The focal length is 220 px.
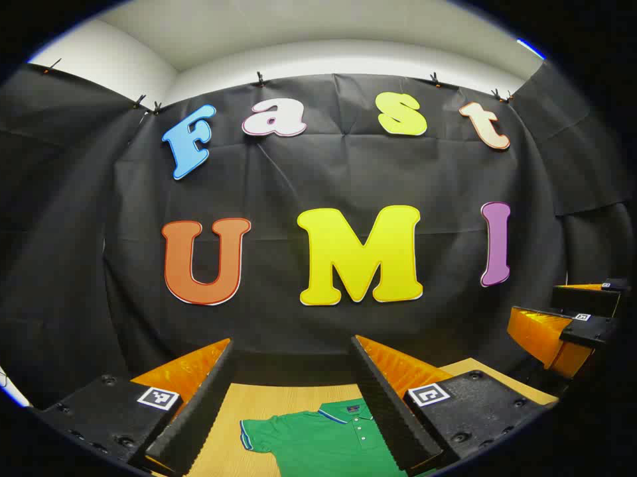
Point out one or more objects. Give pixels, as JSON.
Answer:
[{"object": "table", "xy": [245, 404]}, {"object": "green shirt", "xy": [331, 440]}]

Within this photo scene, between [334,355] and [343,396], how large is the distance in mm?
144

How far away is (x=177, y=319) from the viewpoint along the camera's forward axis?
1.548 feet

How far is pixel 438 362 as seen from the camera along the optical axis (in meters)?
0.52

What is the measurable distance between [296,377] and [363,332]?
0.25m

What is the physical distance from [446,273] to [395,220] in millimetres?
239

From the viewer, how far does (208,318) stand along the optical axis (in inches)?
19.03

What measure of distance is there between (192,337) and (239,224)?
1.330 feet

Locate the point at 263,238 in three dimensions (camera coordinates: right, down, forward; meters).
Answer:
(-0.137, -0.001, 0.520)

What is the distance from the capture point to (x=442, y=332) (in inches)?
20.72

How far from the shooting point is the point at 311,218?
0.52 metres

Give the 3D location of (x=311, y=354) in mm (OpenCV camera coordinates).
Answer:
(-11, 352, 492)

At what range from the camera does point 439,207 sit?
0.54 meters

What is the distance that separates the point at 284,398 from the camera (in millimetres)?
388

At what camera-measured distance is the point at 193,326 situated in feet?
1.56
